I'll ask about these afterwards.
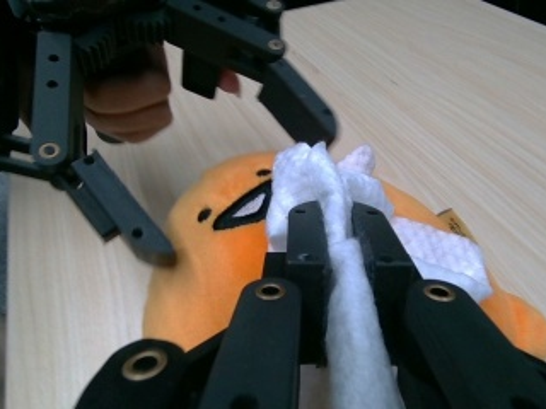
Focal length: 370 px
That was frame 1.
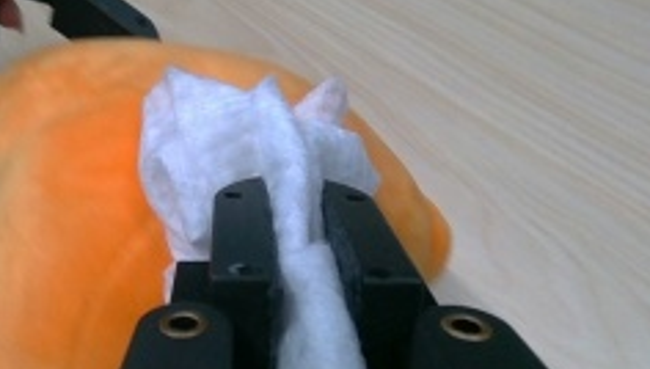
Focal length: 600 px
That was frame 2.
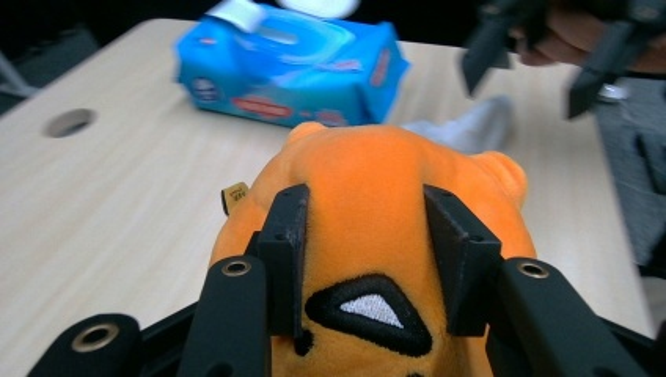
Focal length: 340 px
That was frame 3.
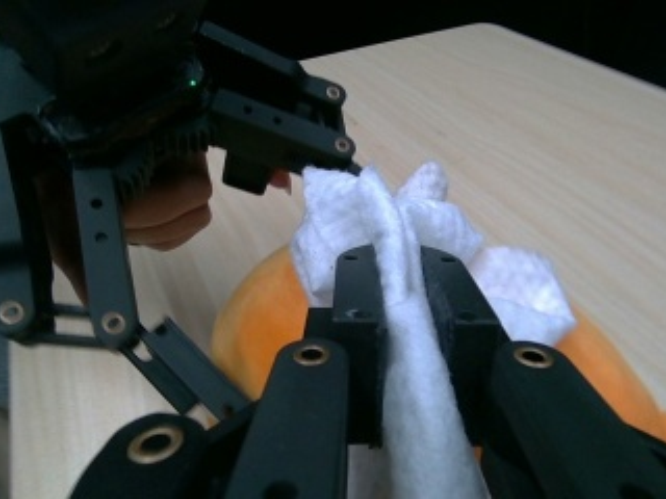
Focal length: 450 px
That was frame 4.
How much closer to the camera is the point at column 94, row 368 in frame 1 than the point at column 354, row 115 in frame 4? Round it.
25 cm
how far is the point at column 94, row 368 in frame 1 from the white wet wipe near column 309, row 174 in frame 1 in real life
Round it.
roughly 15 cm
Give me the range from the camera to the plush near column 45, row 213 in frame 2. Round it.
roughly 12 cm
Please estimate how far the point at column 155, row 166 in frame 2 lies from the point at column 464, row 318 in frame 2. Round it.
roughly 6 cm
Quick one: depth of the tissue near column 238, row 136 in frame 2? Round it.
roughly 11 cm
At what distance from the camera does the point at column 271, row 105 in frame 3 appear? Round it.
roughly 31 cm
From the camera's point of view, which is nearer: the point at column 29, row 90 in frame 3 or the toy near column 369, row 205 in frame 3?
the toy near column 369, row 205 in frame 3
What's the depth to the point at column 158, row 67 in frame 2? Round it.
roughly 15 cm
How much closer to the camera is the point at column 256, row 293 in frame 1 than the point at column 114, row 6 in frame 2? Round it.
11 cm
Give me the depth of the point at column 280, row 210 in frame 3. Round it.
roughly 8 cm
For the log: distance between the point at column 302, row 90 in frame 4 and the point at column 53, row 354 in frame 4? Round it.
roughly 20 cm
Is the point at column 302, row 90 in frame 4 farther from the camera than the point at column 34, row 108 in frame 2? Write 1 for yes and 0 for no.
1
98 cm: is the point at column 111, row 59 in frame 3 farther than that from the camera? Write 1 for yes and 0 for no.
0
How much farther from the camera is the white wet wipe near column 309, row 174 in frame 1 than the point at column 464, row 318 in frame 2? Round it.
5 cm
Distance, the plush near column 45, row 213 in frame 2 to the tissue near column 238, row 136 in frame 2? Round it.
roughly 5 cm
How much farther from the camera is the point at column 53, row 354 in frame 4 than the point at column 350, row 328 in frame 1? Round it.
17 cm
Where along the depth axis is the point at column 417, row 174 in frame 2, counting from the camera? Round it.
roughly 24 cm
